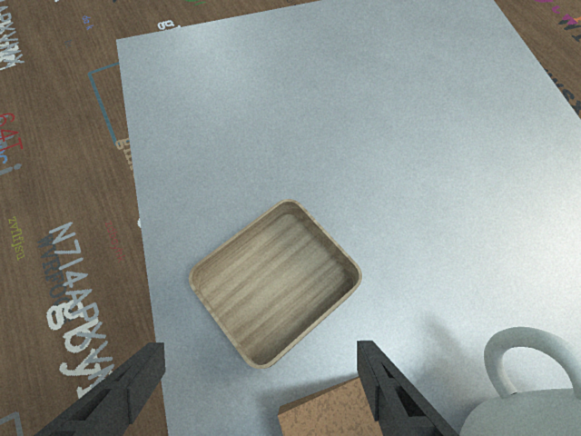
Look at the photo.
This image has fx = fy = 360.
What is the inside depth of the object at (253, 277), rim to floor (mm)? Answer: approx. 24 mm
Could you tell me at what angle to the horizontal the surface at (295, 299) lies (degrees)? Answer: approx. 0 degrees
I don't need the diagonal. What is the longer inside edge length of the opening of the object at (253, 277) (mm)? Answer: approx. 91 mm
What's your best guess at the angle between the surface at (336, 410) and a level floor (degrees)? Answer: approx. 33 degrees
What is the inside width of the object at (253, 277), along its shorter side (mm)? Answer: approx. 78 mm
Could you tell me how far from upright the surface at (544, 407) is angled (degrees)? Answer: approx. 3 degrees
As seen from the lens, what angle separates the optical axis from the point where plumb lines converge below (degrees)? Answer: approx. 23 degrees
